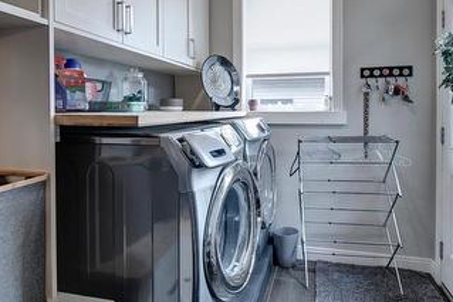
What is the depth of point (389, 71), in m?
2.398
